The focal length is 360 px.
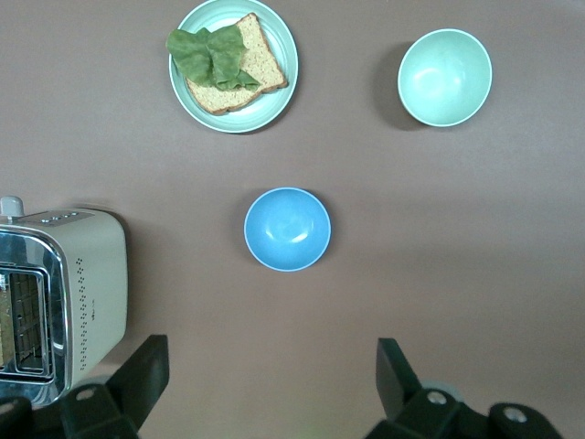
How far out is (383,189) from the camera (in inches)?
23.38

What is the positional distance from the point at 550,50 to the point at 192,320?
742 mm

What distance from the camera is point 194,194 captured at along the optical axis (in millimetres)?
603

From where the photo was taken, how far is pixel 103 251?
1.762 ft

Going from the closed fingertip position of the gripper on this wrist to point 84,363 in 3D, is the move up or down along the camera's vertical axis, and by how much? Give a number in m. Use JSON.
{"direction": "down", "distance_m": 0.144}

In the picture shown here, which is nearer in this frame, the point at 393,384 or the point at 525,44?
the point at 393,384

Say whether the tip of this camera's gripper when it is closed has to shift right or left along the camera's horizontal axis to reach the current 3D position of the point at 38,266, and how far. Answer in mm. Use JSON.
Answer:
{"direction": "left", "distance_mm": 317}

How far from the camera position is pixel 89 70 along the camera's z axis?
0.57 meters

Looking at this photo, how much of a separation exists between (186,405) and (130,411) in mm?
646

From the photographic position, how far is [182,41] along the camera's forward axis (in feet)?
1.71

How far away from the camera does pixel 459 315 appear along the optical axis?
2.062 ft

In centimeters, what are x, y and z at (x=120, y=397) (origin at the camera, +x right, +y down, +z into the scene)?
(-5.7, 5.6, 11.3)

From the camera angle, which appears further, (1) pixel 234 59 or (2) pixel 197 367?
(2) pixel 197 367

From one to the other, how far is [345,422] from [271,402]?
0.14 meters

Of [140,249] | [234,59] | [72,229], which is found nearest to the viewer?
[72,229]

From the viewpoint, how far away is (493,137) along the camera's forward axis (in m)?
0.57

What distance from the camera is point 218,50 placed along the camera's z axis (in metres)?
0.52

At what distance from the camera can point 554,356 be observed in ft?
2.10

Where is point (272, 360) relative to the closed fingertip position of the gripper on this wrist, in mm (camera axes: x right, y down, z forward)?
(-31, 192, 490)

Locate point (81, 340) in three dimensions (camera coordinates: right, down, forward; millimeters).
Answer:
(-307, 168, 504)

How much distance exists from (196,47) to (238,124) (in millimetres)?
127

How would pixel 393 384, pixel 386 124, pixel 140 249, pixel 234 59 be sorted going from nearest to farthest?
1. pixel 393 384
2. pixel 234 59
3. pixel 386 124
4. pixel 140 249

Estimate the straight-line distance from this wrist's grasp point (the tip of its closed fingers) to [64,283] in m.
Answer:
0.41

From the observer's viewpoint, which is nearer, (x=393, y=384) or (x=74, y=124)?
(x=393, y=384)

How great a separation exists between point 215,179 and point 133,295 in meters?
0.26

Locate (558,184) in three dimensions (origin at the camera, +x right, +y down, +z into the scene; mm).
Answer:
(438, -65, 583)

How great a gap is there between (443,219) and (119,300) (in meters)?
0.57
